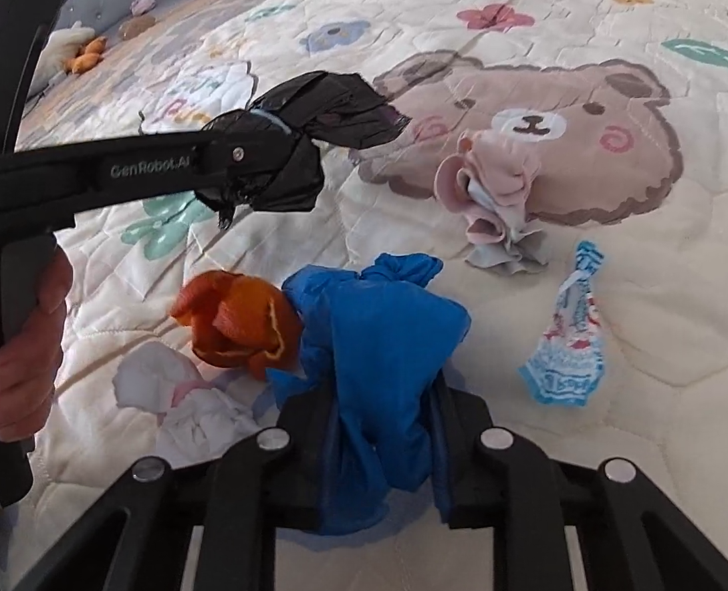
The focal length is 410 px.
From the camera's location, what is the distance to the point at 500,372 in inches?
5.85

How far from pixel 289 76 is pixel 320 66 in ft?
0.104

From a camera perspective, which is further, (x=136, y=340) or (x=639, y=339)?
(x=136, y=340)

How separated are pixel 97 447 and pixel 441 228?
20.6cm

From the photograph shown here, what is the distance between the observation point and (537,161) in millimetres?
188

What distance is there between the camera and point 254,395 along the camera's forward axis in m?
0.172

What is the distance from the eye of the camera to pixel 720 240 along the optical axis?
150 millimetres

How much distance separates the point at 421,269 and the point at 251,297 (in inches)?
2.90

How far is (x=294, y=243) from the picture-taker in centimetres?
22.0

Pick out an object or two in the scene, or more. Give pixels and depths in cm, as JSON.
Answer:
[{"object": "orange peel", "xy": [239, 323], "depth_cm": 16.8}, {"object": "blue-and-white wrapper", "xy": [567, 338], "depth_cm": 13.5}, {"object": "blue plastic bag", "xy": [376, 351], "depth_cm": 10.3}]

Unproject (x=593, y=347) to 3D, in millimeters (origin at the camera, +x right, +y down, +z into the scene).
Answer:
(78, 19, 124)

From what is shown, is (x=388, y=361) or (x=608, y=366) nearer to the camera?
(x=388, y=361)

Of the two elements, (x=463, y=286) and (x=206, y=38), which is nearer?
(x=463, y=286)

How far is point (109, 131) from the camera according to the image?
39.8cm

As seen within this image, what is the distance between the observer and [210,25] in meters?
0.686

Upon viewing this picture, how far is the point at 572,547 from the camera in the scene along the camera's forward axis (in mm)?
97

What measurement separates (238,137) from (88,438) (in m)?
0.166

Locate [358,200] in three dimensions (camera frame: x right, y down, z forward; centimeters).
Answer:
(-0.3, -5.3, 22.6)
